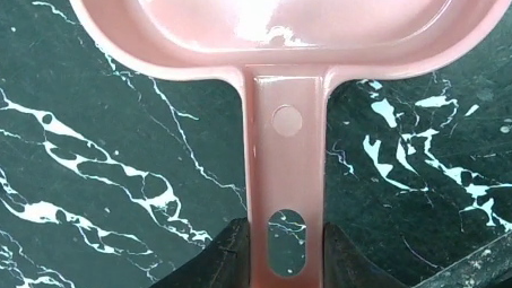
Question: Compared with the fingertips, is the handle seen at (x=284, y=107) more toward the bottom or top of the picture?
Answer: The handle seen at (x=284, y=107) is nearer the top of the picture than the fingertips.

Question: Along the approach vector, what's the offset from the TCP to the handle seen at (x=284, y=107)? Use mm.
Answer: Around 20 millimeters to go.

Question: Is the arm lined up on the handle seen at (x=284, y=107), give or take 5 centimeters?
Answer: Yes.

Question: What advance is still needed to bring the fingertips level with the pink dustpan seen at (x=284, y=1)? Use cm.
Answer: Approximately 7.0 centimeters.

